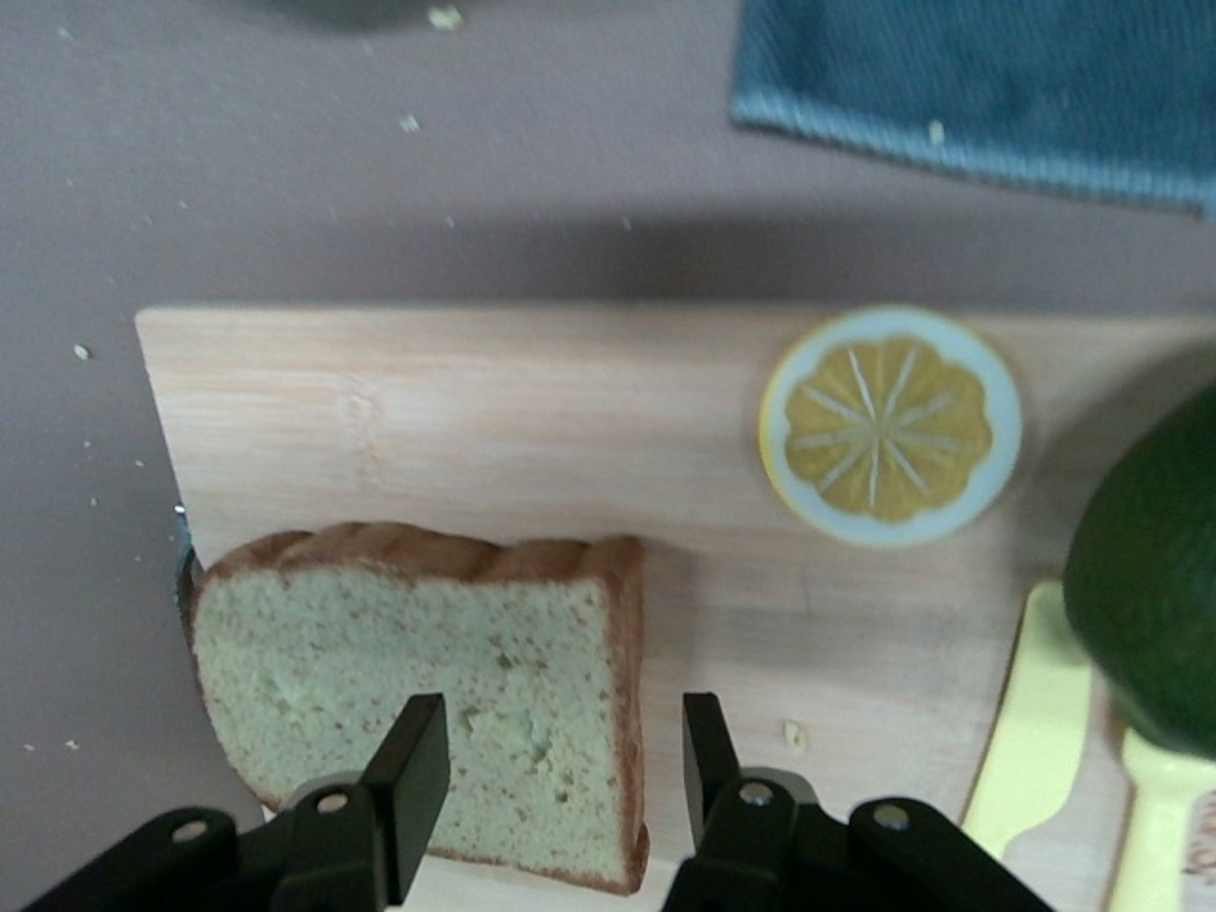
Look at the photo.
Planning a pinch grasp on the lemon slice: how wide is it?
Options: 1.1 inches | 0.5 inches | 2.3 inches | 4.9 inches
2.3 inches
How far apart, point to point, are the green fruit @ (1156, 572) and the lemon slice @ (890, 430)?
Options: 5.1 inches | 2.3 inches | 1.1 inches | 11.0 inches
2.3 inches
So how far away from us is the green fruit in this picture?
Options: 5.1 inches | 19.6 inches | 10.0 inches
5.1 inches
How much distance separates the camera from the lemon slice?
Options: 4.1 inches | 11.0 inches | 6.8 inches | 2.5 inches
6.8 inches
